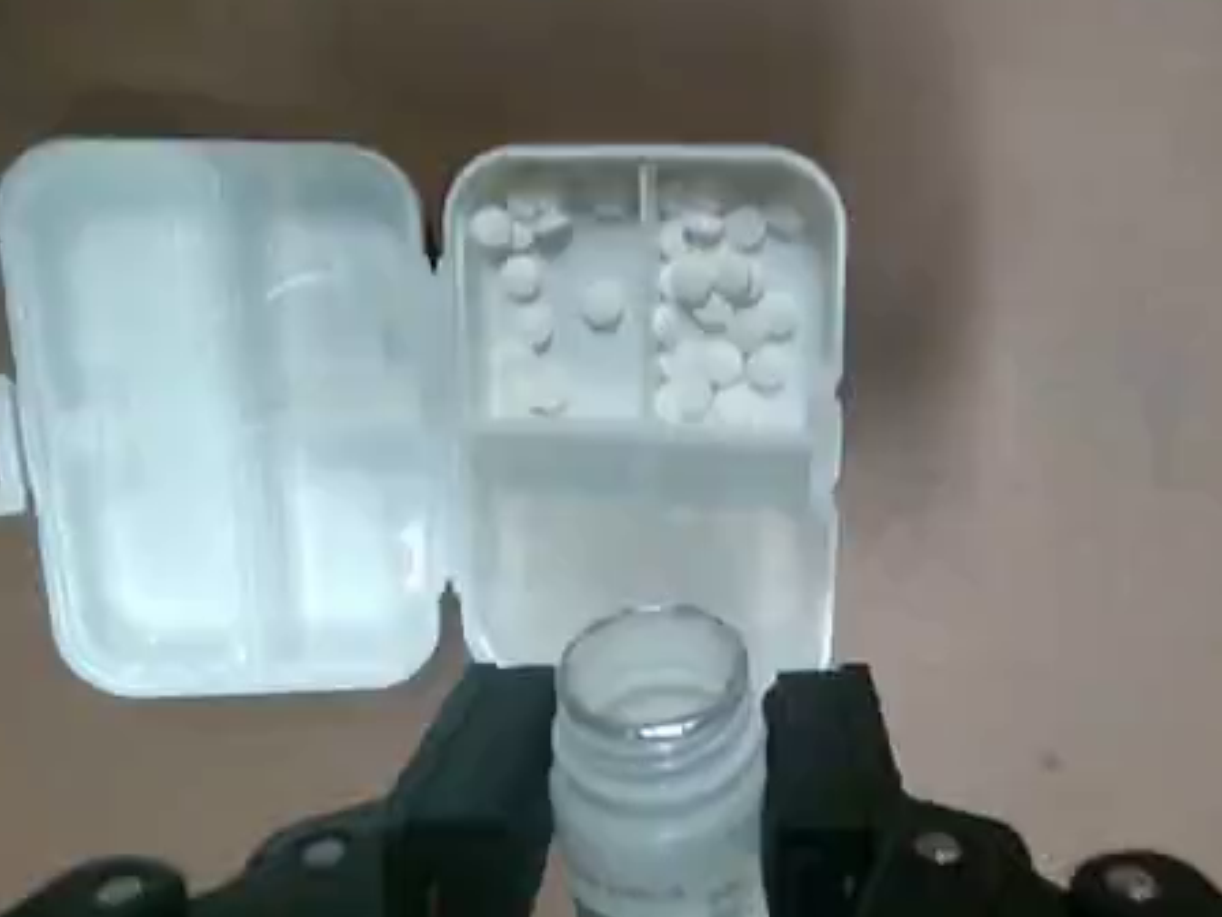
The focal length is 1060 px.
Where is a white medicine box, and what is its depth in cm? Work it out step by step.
Position in the image: (279, 429)
Edge pixels: (380, 156), (380, 686)
Apparent span = 686 - 156 = 530 px
Real span ≈ 10.7 cm
Distance from the camera = focal length * real span / apparent span = 1060 * 10.7 / 530 = 21.4 cm
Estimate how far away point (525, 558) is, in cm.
21.0
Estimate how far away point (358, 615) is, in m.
0.216
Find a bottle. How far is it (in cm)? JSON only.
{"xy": [661, 762], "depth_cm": 11.7}
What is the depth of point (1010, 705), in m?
0.233
